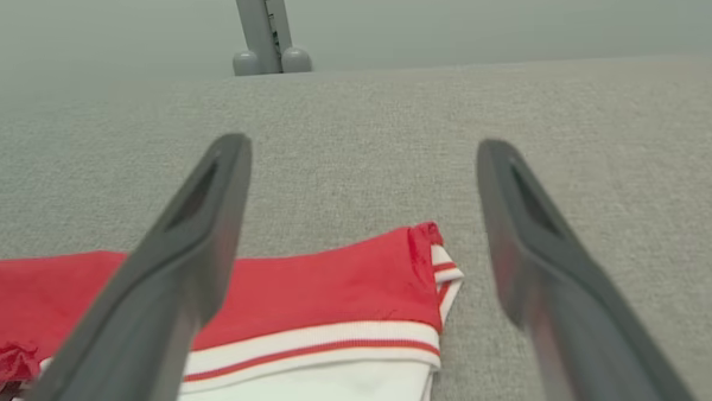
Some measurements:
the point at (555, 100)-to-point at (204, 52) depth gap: 40.0cm.
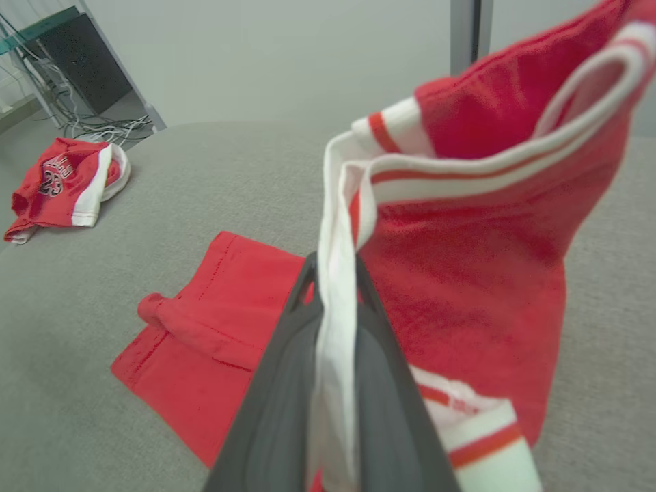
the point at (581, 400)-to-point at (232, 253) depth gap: 12.4cm.
